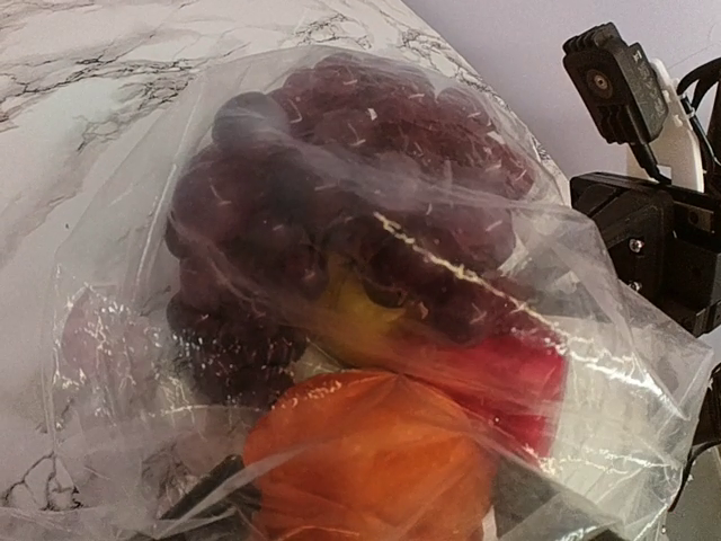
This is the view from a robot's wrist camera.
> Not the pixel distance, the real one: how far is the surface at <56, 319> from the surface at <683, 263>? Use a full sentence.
The distance separating the surface at <56, 319> and the surface at <683, 263> is roughly 26.5 centimetres.
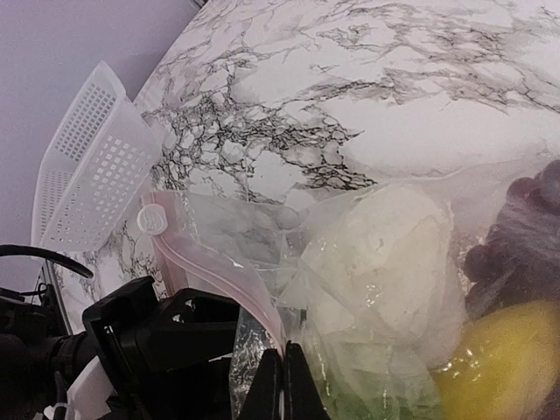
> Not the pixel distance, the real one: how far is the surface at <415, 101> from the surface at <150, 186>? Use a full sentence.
The distance separating the surface at <415, 101> and the surface at <150, 186> is roughly 32.9 centimetres.
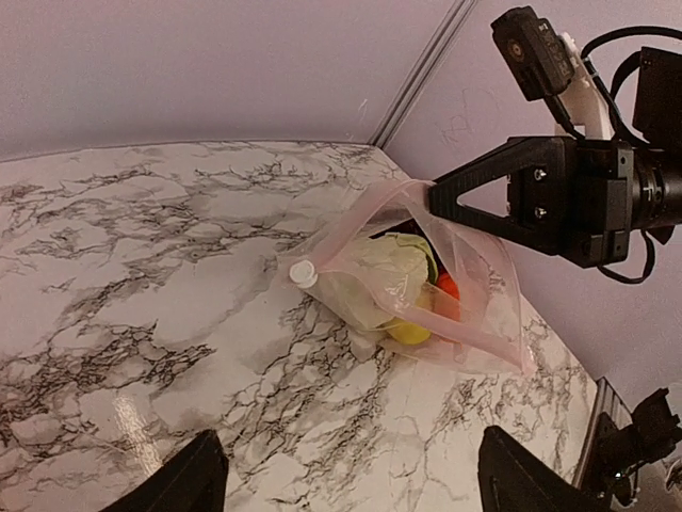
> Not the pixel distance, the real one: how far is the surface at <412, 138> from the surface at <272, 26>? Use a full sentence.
The distance separating the surface at <412, 138> and the surface at <272, 26> is roughly 42.9 centimetres.
